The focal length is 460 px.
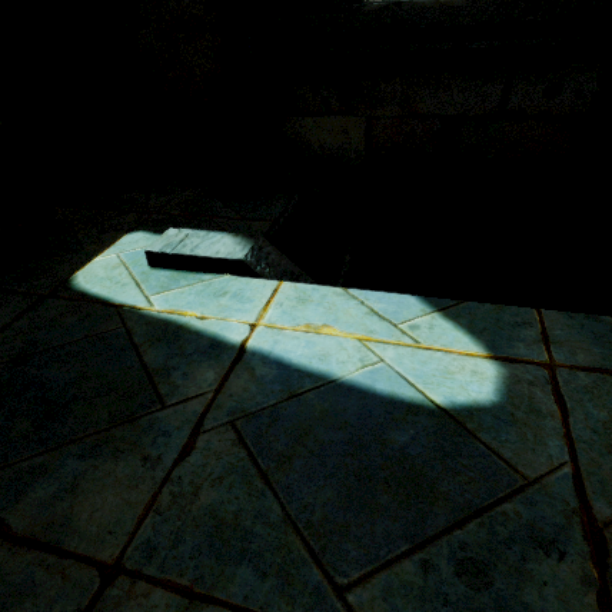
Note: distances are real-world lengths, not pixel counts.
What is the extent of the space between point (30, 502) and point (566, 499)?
4.10 ft

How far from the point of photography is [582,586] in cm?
88

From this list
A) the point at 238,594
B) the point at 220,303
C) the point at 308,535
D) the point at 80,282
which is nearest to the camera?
the point at 238,594

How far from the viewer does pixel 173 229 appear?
7.20ft

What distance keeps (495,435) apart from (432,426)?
154mm

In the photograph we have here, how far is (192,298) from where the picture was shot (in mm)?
1808

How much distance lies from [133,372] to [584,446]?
1274mm

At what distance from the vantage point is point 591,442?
1197 mm

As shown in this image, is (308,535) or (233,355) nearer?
(308,535)

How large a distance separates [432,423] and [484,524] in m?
0.30

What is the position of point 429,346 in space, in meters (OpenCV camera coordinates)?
(0.39, 0.14, 1.54)

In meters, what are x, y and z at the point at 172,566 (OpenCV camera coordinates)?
(-0.28, 0.55, 0.88)

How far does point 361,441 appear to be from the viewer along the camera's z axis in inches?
46.7

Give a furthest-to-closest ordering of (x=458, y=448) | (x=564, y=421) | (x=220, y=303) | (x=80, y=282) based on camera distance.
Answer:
(x=80, y=282) → (x=220, y=303) → (x=564, y=421) → (x=458, y=448)

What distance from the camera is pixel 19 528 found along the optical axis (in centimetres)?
94

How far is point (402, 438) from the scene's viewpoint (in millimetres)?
1197

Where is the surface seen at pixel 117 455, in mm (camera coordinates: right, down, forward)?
(-500, 394, 1125)

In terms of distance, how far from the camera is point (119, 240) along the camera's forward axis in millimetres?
2294

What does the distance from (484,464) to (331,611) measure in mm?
528

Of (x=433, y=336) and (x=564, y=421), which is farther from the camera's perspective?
(x=433, y=336)

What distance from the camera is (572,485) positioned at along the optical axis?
1085 mm

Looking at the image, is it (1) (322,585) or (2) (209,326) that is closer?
(1) (322,585)

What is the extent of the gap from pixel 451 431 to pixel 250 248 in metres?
1.16
